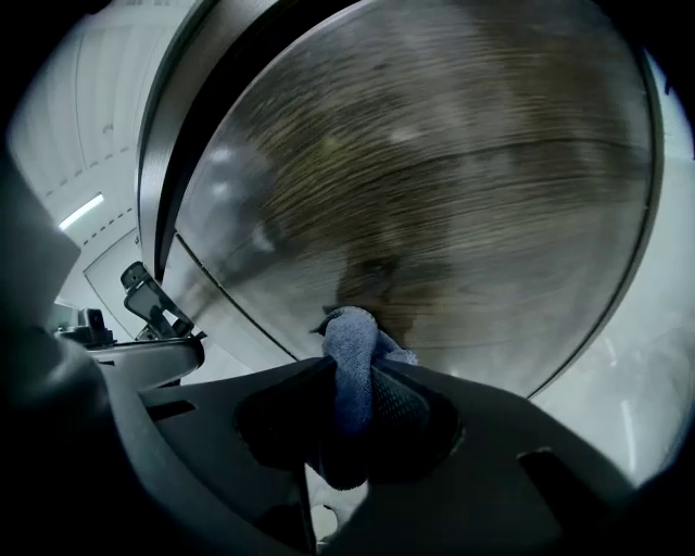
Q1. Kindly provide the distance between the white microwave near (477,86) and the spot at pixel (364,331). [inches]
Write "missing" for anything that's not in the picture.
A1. missing

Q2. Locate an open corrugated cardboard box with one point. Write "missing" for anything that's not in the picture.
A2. missing

Q3. How far back from the lens is the blue-grey cloth? [inches]
Write "missing" for anything that's not in the picture.
A3. approximately 3.6 in

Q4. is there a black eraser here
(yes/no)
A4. no

